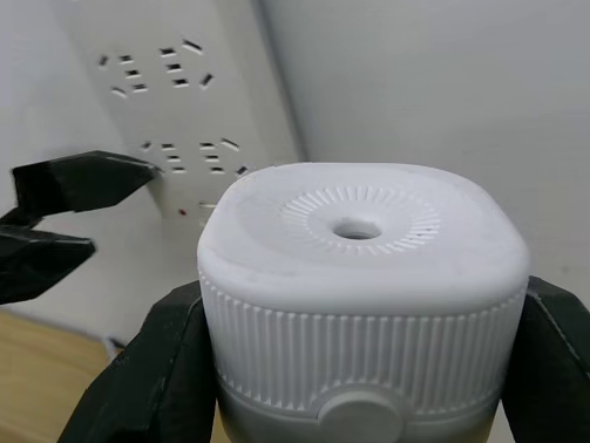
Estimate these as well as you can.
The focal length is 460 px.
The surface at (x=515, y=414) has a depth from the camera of eight centimetres.
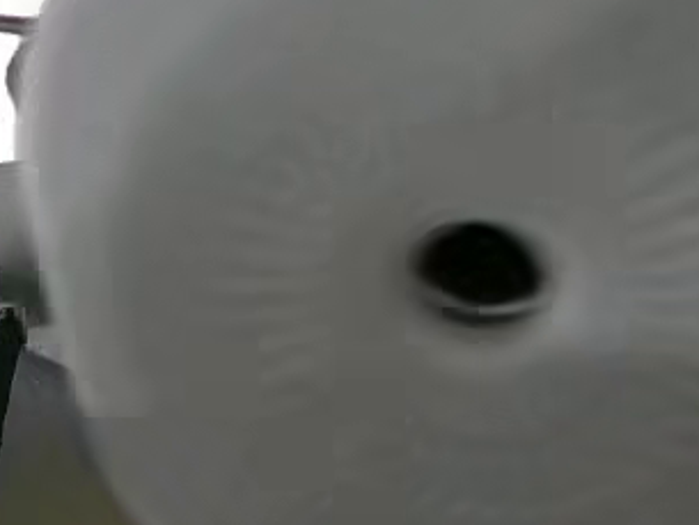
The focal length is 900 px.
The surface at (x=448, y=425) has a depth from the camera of seven centimetres.
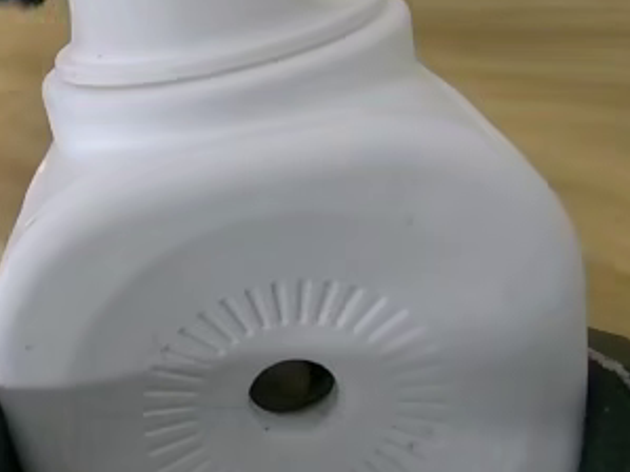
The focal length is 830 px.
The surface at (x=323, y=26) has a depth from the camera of seven centimetres.
